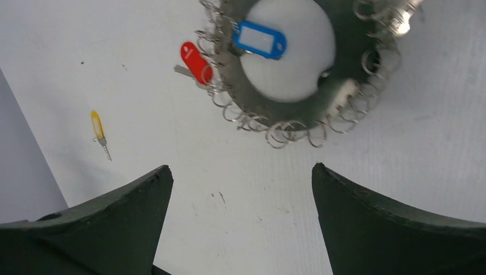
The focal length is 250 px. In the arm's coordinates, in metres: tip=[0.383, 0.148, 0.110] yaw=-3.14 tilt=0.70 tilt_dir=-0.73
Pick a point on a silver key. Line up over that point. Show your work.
Silver key: pixel (179, 69)
Going straight down, the gripper lands at: (293, 119)
Gap right in the image: about -0.137 m
Gap up in the image: about 0.032 m
Image right, in the arm's axes = (cos(yaw), sin(yaw)) = (cos(-3.14), sin(-3.14)) = (-1.000, -0.002)
Image up, in the arm's axes = (-sin(yaw), cos(yaw)) = (0.002, -1.000)
Move = gap right * image right + gap up * image up = -0.137 * (-1.000, -0.002) + 0.032 * (0.002, -1.000) = (0.137, -0.032) m
Goal = tip + move = (0.383, 0.148) + (0.137, -0.032) = (0.520, 0.116) m
Length of the move = sqrt(0.137^2 + (-0.032)^2) = 0.141 m
Lined up before moving (within 0.02 m)? 0.141 >= 0.02, so no
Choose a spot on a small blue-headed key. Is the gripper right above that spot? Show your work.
Small blue-headed key: pixel (257, 38)
Going straight down, the gripper lands at: (293, 119)
Gap right in the image: about -0.036 m
Gap up in the image: about 0.067 m
Image right, in the arm's axes = (cos(yaw), sin(yaw)) = (cos(-3.14), sin(-3.14)) = (-1.000, -0.002)
Image up, in the arm's axes = (-sin(yaw), cos(yaw)) = (0.002, -1.000)
Move = gap right * image right + gap up * image up = -0.036 * (-1.000, -0.002) + 0.067 * (0.002, -1.000) = (0.036, -0.067) m
Goal = tip + move = (0.383, 0.148) + (0.036, -0.067) = (0.419, 0.081) m
Length of the move = sqrt(0.036^2 + (-0.067)^2) = 0.076 m
Lined up (within 0.02 m)? 0.076 >= 0.02, so no
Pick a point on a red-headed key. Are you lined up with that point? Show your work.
Red-headed key: pixel (198, 65)
Going straight down, the gripper lands at: (293, 119)
Gap right in the image: about -0.110 m
Gap up in the image: about 0.038 m
Image right, in the arm's axes = (cos(yaw), sin(yaw)) = (cos(-3.14), sin(-3.14)) = (-1.000, -0.002)
Image up, in the arm's axes = (-sin(yaw), cos(yaw)) = (0.002, -1.000)
Move = gap right * image right + gap up * image up = -0.110 * (-1.000, -0.002) + 0.038 * (0.002, -1.000) = (0.110, -0.038) m
Goal = tip + move = (0.383, 0.148) + (0.110, -0.038) = (0.493, 0.110) m
Length of the move = sqrt(0.110^2 + (-0.038)^2) = 0.116 m
Lined up (within 0.02 m)? 0.116 >= 0.02, so no
